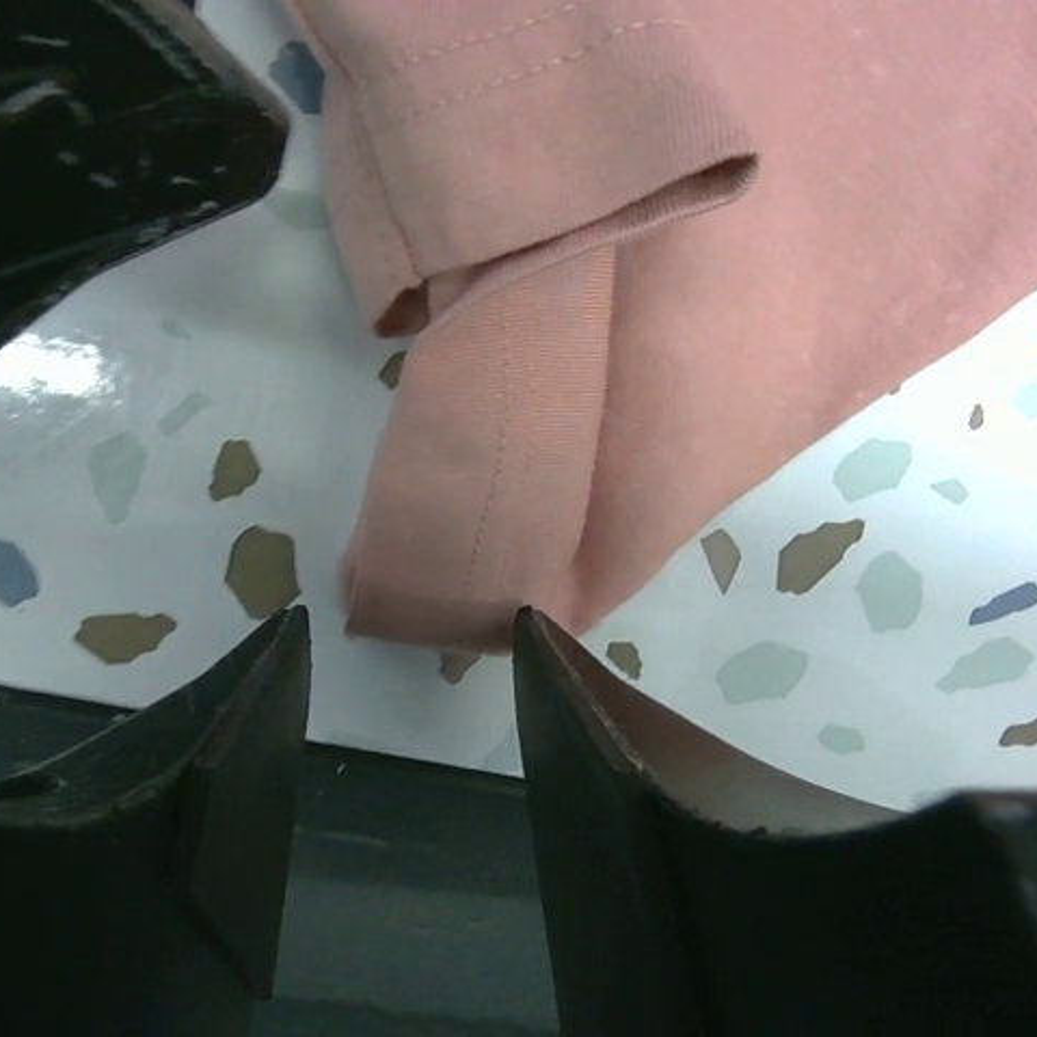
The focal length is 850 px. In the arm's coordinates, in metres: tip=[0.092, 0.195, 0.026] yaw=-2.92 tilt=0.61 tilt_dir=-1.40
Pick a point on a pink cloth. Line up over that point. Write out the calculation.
Pink cloth: at (731, 163)
Spot straight below the gripper: (410, 623)
Offset right in the image ≈ 0.038 m
Offset up in the image ≈ 0.072 m
Image right, in the arm's axes = (cos(yaw), sin(yaw)) = (cos(-2.92), sin(-2.92)) = (-0.976, -0.220)
Image up, in the arm's axes = (-sin(yaw), cos(yaw)) = (0.220, -0.976)
Move = offset right × image right + offset up × image up = 0.038 × (-0.976, -0.220) + 0.072 × (0.220, -0.976) = (-0.021, -0.079) m
Target = tip + move = (0.092, 0.195) + (-0.021, -0.079) = (0.071, 0.116) m
Length of the move = √((-0.021)² + (-0.079)²) = 0.082 m
Lined up already (within 0.02 m)? 0.082 ≥ 0.02, so no
